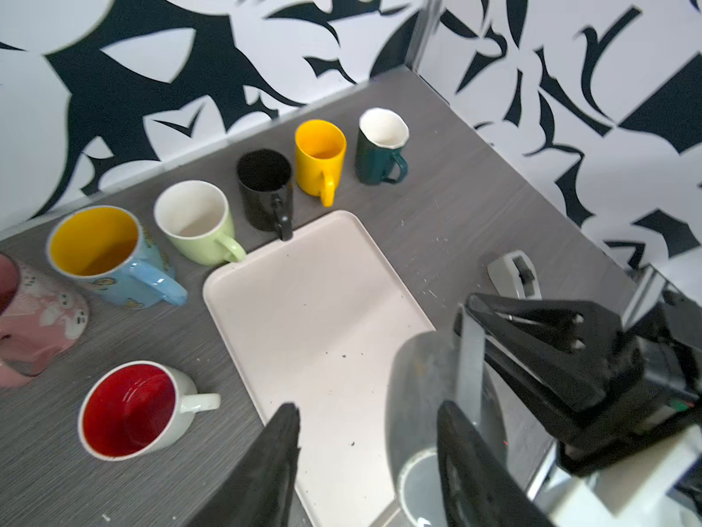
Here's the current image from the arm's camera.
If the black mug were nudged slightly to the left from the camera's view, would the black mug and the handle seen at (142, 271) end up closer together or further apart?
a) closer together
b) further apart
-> a)
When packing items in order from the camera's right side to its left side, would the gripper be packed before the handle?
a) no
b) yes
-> b)
